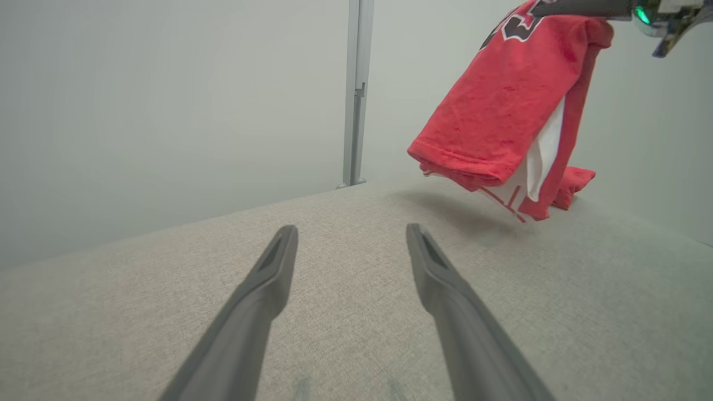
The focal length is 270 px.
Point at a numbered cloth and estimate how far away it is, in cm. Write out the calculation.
Position in the image: (496, 140)
Edges: (458, 79), (578, 126)
Span in pixels = √((578 − 458)² + (126 − 79)²) = 129 px
Physical span ≈ 12.9 cm
Depth = focal length × physical span / span in pixels = 270 × 12.9 / 129 = 27.0 cm
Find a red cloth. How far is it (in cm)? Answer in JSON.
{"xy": [577, 177], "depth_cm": 39.3}
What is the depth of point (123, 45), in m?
0.40
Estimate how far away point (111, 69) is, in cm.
40.0
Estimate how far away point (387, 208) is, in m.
0.34
